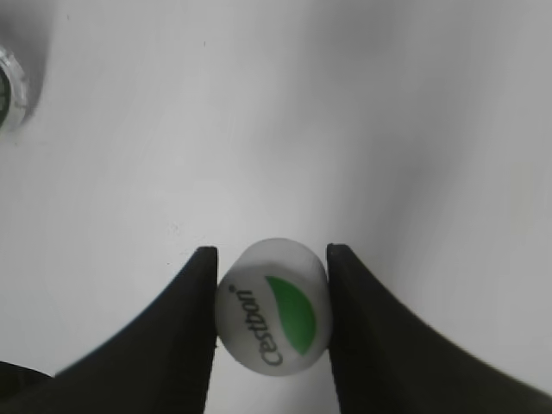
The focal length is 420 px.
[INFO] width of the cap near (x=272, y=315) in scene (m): 0.029
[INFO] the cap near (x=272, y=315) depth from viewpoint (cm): 10.3
